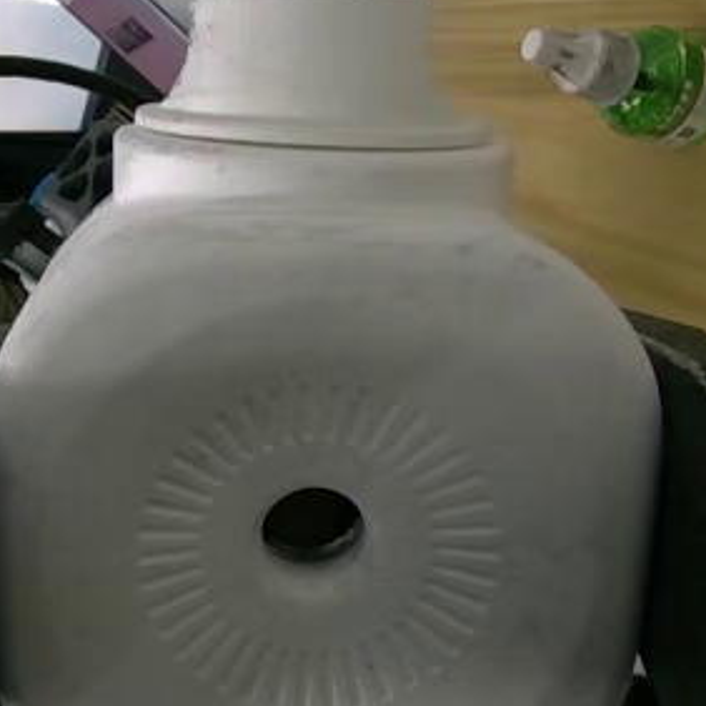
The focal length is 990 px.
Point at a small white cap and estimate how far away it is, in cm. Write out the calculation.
Location: (594, 63)
Edge pixels: (531, 64), (636, 69)
Span in pixels = √((636 − 531)² + (69 − 64)²) = 105 px
True span ≈ 3.9 cm
Depth = focal length × true span ÷ span in pixels = 990 × 3.9 ÷ 105 = 36.8 cm
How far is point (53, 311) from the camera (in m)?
0.078
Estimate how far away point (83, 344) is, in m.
0.075
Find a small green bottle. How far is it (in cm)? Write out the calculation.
Location: (654, 83)
Edge pixels: (603, 118), (646, 27)
Span in pixels = √((646 − 603)² + (118 − 27)²) = 101 px
True span ≈ 4.0 cm
Depth = focal length × true span ÷ span in pixels = 990 × 4.0 ÷ 101 = 39.2 cm
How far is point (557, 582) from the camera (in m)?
0.078
